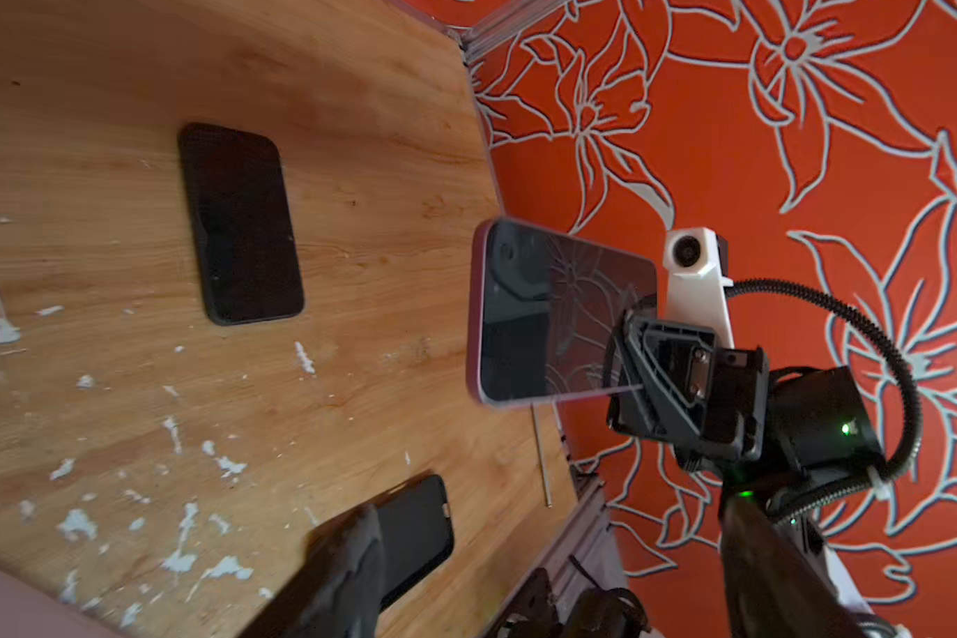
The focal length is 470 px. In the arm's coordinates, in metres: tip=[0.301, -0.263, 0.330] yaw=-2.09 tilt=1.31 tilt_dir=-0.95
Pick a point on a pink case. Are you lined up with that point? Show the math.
Pink case: pixel (1, 627)
Going straight down, the gripper lands at: (9, 583)
Error right in the image ≈ 0.004 m
Error up in the image ≈ -0.016 m
Image right, in the arm's axes = (cos(yaw), sin(yaw)) = (cos(-2.09), sin(-2.09)) = (-0.496, -0.868)
Image up, in the arm's axes = (-sin(yaw), cos(yaw)) = (0.868, -0.496)
Move = error right · image right + error up · image up = 0.004 · (-0.496, -0.868) + (-0.016) · (0.868, -0.496) = (-0.016, 0.004) m
New position = tip + move = (0.301, -0.263) + (-0.016, 0.004) = (0.285, -0.259) m
Distance to move = √((-0.016)² + 0.004²) = 0.016 m
Lined up (within 0.02 m)? 0.016 < 0.02, so yes
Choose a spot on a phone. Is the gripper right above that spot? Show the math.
Phone: pixel (228, 160)
Going straight down, the gripper lands at: (9, 583)
Error right in the image ≈ -0.001 m
Error up in the image ≈ 0.268 m
Image right, in the arm's axes = (cos(yaw), sin(yaw)) = (cos(-2.09), sin(-2.09)) = (-0.496, -0.868)
Image up, in the arm's axes = (-sin(yaw), cos(yaw)) = (0.868, -0.496)
Move = error right · image right + error up · image up = -0.001 · (-0.496, -0.868) + 0.268 · (0.868, -0.496) = (0.233, -0.132) m
New position = tip + move = (0.301, -0.263) + (0.233, -0.132) = (0.534, -0.395) m
Distance to move = √(0.233² + (-0.132)²) = 0.268 m
Lined up (within 0.02 m)? 0.268 ≥ 0.02, so no
